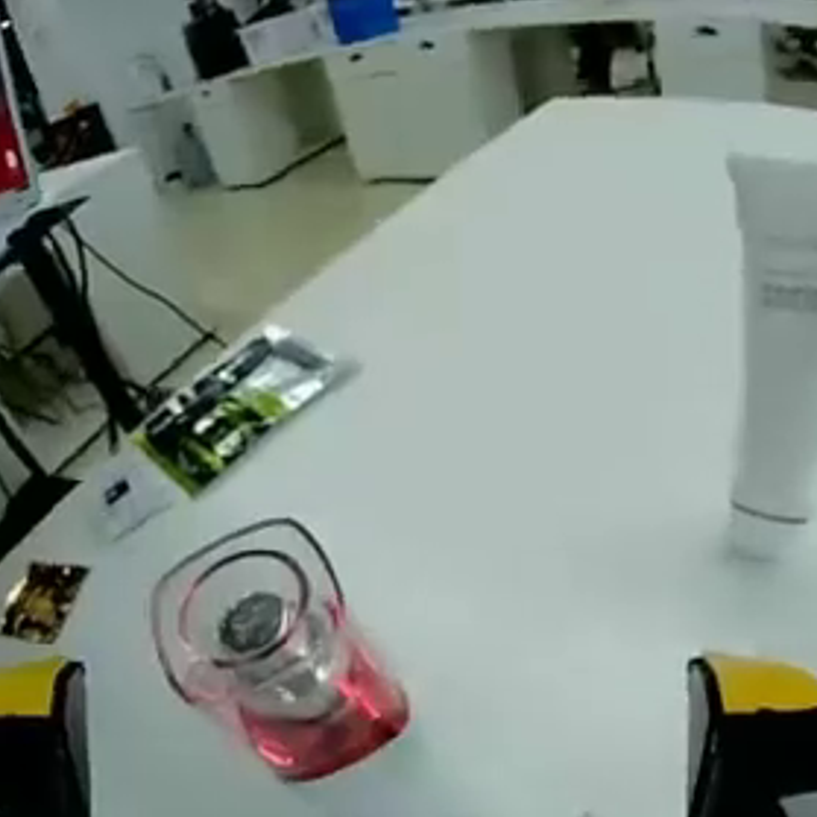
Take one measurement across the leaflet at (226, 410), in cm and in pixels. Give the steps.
Actual size ≈ 15.3 cm
Edge pixels: (159, 464), (311, 344)
Size in the image = √((311 − 159)² + (464 − 344)²) = 194 px
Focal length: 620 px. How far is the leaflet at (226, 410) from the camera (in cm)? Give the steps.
Distance from the camera = focal length × actual size / size in the image = 620 × 15.3 / 194 = 48.9 cm
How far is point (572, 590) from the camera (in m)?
0.269
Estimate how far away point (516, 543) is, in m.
0.298
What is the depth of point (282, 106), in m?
3.384
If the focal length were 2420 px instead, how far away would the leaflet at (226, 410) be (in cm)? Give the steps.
Distance from the camera = focal length × actual size / size in the image = 2420 × 15.3 / 194 = 190.9 cm
